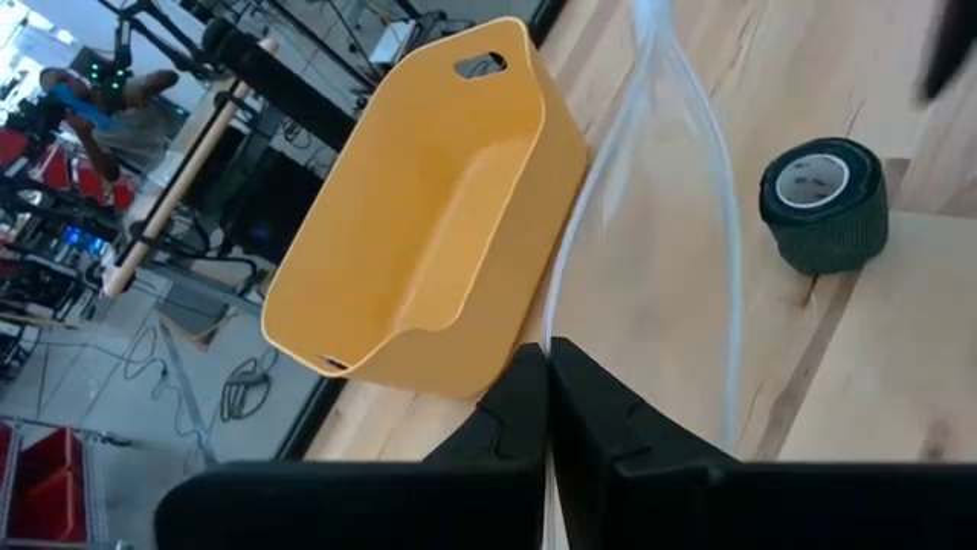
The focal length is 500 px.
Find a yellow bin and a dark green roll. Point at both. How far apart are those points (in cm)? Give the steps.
Yellow bin: pixel (405, 283), depth: about 46.9 cm
Dark green roll: pixel (822, 184), depth: about 22.9 cm
Gap in the image plane: about 24.1 cm
Depth gap = 46.9 - 22.9 = 24.0 cm
Total distance = sqrt(gap in the image plane^2 + depth gap^2) = sqrt(24.1^2 + 24.0^2) = 34.0 cm
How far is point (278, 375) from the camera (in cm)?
231.7
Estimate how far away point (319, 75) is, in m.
2.97
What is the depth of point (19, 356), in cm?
419.9
